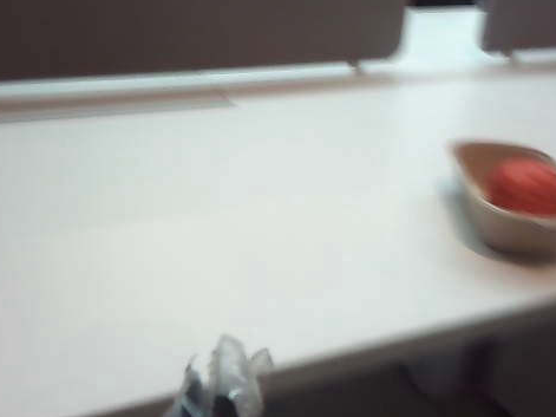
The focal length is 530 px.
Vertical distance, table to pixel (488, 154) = 35 mm
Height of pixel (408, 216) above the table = 0 mm
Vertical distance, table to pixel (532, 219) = 46 mm
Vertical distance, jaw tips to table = 193 mm
